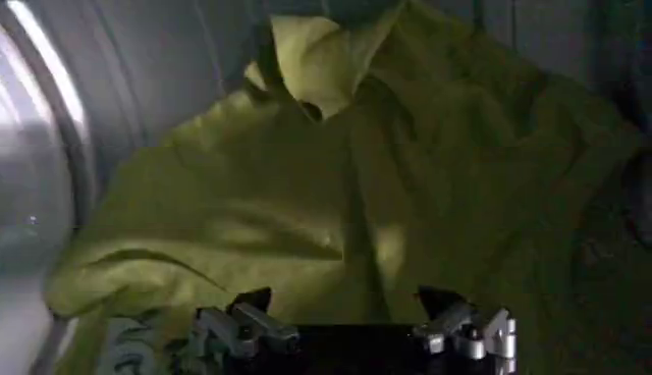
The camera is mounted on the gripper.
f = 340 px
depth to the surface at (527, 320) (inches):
9.5
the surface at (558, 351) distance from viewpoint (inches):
9.3
